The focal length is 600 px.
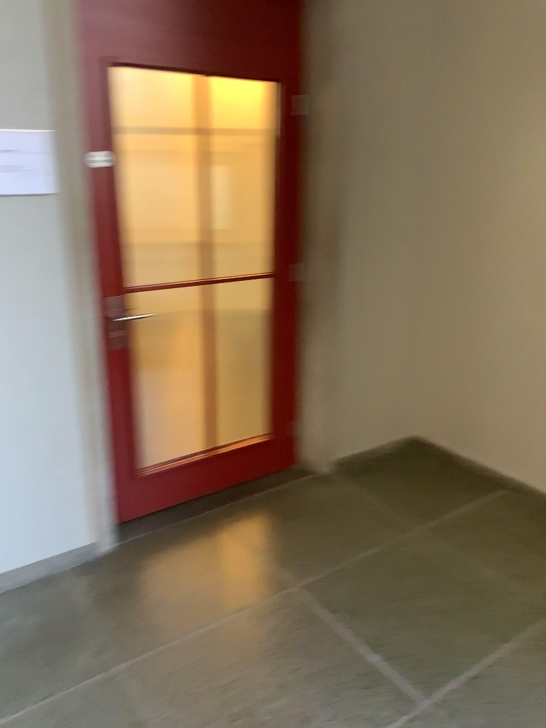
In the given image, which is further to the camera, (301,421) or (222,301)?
(301,421)

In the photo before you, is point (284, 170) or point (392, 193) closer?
point (284, 170)

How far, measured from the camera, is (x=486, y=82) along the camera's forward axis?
2842 mm

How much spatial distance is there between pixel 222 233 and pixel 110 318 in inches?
25.9

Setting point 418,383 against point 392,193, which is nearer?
point 392,193

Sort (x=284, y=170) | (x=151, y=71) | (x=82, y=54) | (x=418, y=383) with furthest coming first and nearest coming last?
1. (x=418, y=383)
2. (x=284, y=170)
3. (x=151, y=71)
4. (x=82, y=54)

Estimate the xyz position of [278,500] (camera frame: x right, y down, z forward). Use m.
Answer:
(0.03, 0.73, 3.06)

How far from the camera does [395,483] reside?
3242 mm

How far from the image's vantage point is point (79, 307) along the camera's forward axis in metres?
2.49

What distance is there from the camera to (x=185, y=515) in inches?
115

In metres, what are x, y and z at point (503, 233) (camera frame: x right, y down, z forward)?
(1.11, -0.59, 2.89)

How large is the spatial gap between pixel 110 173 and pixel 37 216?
0.41m

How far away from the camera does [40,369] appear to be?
2.30 meters

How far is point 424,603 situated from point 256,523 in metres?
0.86

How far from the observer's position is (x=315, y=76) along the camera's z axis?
276 centimetres

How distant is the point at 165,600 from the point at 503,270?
6.98 feet

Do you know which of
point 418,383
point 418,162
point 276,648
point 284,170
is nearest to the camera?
point 276,648

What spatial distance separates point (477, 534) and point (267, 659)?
1217mm

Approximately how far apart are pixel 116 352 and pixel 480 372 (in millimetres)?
1826

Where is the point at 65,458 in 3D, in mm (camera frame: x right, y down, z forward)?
(-837, 413, 2453)

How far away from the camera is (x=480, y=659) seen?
206cm

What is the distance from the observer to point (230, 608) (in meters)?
2.29

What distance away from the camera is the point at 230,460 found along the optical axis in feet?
10.4
